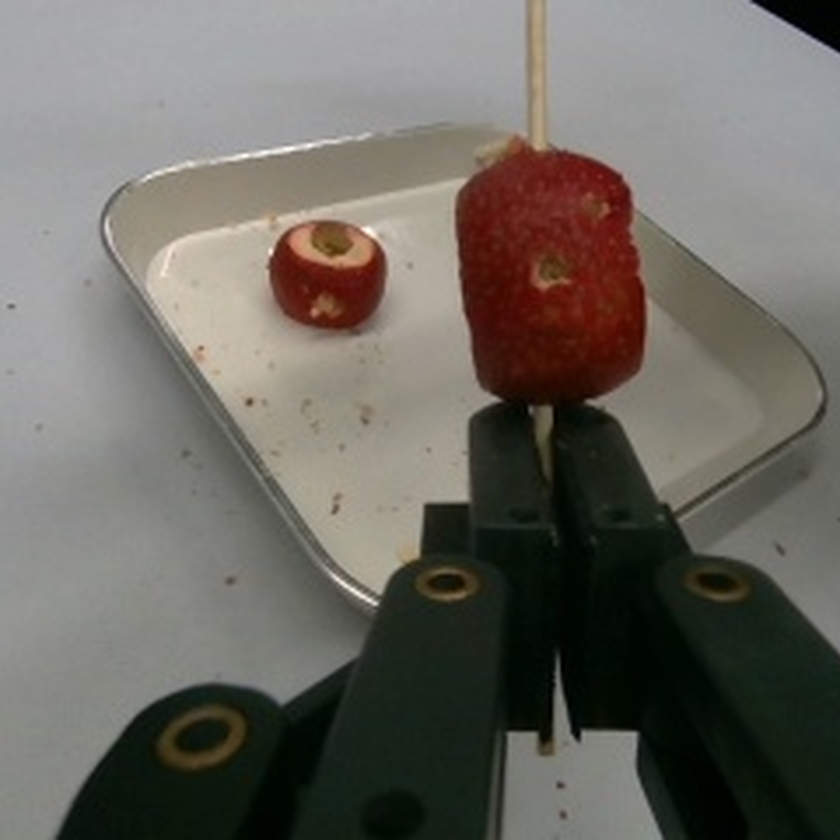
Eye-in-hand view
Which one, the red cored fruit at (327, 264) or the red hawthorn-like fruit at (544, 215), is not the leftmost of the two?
the red hawthorn-like fruit
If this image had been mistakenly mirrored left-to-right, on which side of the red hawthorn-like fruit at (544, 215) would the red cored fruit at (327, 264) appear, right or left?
right
